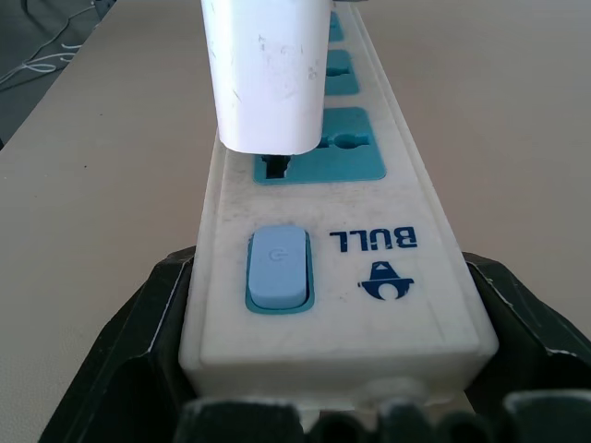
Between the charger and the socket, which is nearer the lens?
the charger
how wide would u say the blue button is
12 mm
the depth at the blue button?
68 mm
